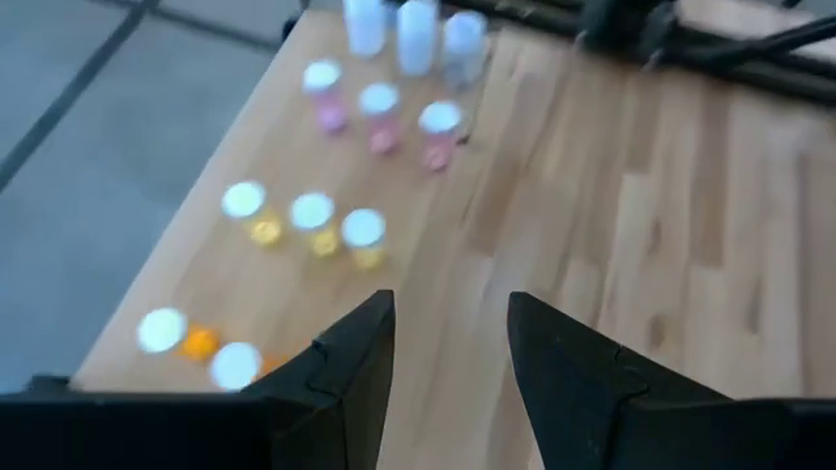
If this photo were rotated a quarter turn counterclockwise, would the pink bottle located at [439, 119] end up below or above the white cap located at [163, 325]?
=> Above.
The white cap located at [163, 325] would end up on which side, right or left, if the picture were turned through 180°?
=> Right.
